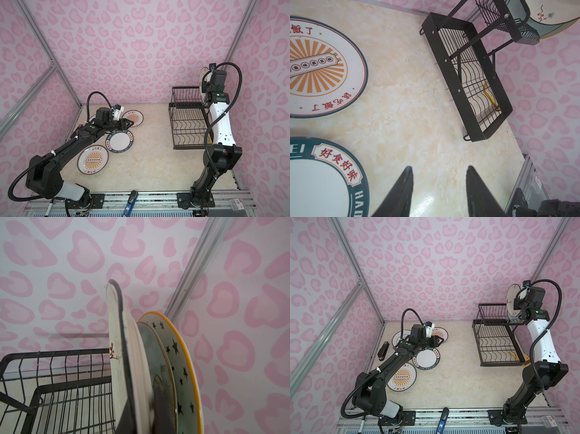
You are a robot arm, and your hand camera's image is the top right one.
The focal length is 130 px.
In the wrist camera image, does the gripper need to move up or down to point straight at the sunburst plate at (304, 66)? up
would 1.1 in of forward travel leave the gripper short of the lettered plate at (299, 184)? yes
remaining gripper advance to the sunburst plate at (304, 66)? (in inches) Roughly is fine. 7 in
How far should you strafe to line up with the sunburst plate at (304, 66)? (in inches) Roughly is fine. 9 in to the left
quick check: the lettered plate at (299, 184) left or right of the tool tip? left
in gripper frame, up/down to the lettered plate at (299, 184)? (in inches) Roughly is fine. 4 in down
